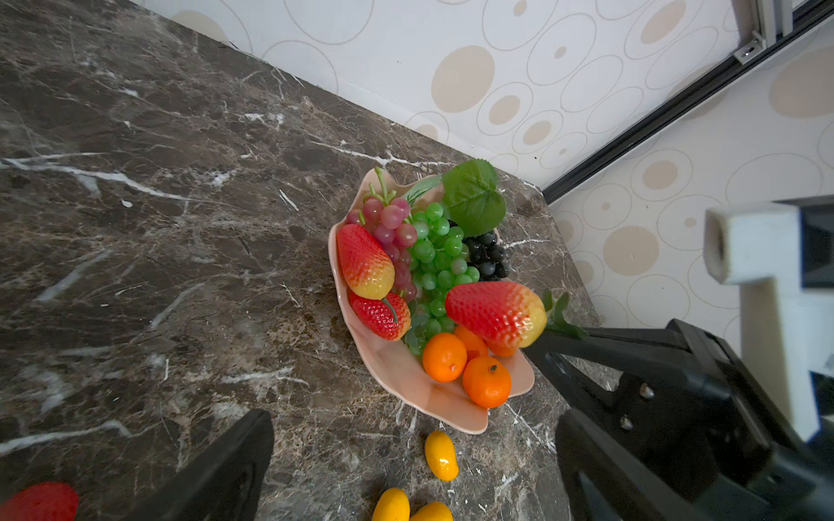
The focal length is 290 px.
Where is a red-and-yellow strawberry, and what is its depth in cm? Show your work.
Position in the image: (494, 311)
Opposite edges: (477, 335), (518, 283)
Span in pixels = √((518 - 477)² + (335 - 283)²) = 66 px
Real span ≈ 3.9 cm
Distance from the camera = focal length · real span / span in pixels = 290 · 3.9 / 66 = 17.1 cm
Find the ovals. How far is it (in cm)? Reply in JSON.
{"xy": [441, 454], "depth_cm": 25.7}
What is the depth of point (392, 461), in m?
0.249
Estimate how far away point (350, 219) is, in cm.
25.3
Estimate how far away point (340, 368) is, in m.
0.257
